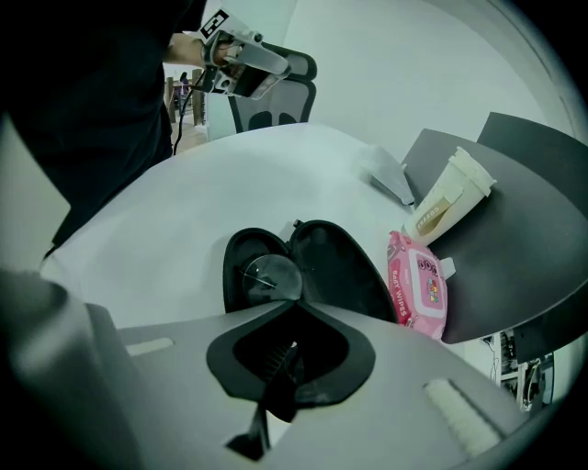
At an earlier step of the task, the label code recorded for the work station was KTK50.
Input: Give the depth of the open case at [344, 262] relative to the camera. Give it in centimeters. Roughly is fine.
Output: 15 cm
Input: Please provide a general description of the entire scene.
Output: The photograph shows a white table viewed through a wide-angle lens, with several everyday articles resting on it and a large grey curved object at the right. A person in dark clothing stands at the left beside a second gripper-like device, and an office chair is visible in the background.
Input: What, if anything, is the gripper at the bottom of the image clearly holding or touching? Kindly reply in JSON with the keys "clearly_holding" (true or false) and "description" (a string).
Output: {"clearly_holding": false, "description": "No object is clearly held; the gripper is positioned in front of an open black case, and contact cannot be confirmed."}
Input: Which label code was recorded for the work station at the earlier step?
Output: The code was KTK50.
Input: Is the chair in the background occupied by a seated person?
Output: No, the chair in the background is empty.
